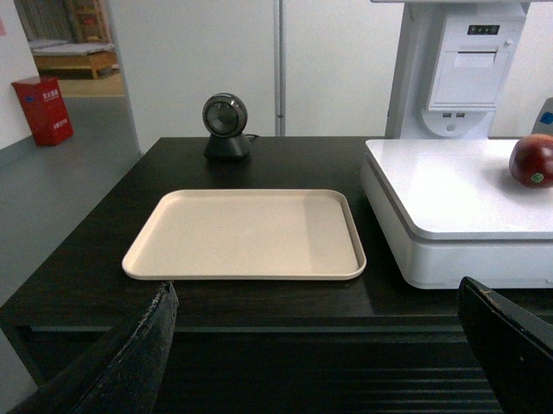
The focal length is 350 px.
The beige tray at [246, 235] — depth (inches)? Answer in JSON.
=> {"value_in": 19.4}
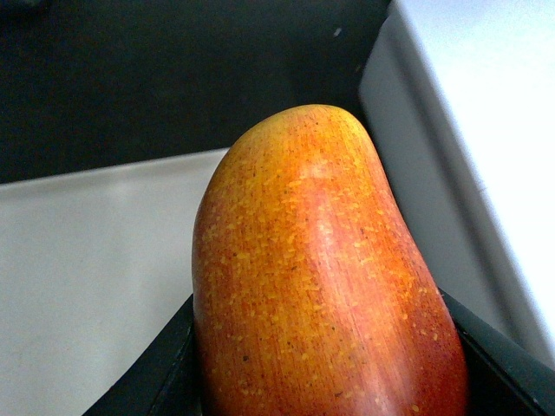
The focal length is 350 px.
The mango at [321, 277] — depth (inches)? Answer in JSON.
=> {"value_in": 2.4}
